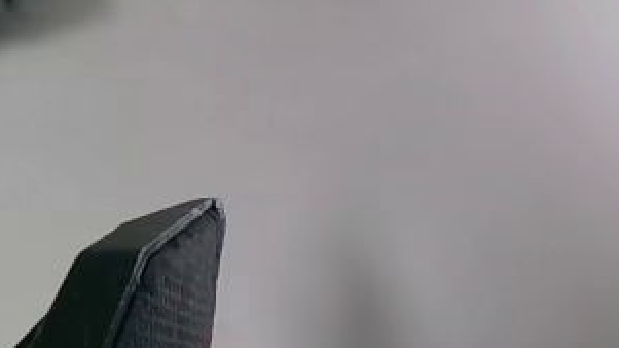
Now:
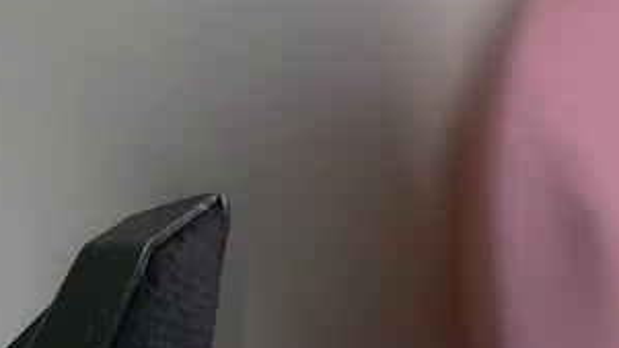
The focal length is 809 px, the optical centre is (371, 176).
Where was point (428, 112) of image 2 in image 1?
out of view
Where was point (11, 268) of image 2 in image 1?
out of view
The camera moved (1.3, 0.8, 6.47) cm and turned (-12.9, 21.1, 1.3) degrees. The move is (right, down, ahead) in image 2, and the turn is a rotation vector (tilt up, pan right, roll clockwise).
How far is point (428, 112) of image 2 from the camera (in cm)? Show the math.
In image 1: out of view, so can't triangulate
Depth by eye ≈ 13.8 cm
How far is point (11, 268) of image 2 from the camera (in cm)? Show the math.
In image 1: out of view, so can't triangulate
Depth by eye ≈ 9.6 cm
